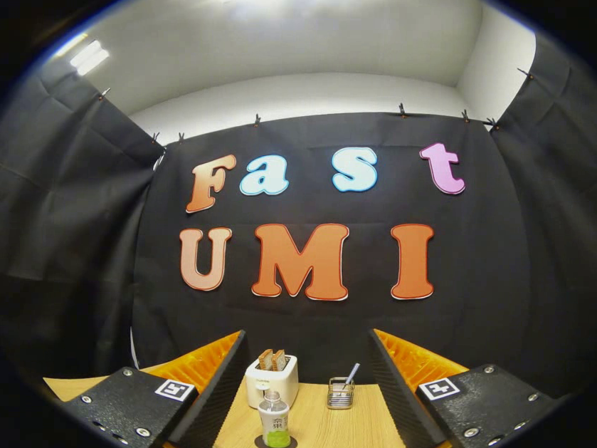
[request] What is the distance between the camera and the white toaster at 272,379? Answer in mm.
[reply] 454 millimetres.
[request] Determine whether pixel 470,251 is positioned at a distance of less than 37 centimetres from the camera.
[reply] No.
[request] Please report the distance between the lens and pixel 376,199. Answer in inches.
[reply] 33.0 inches.
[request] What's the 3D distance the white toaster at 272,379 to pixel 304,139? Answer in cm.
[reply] 110.4 centimetres.
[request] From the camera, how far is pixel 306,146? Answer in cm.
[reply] 104.2 centimetres.
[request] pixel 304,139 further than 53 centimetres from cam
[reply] Yes.
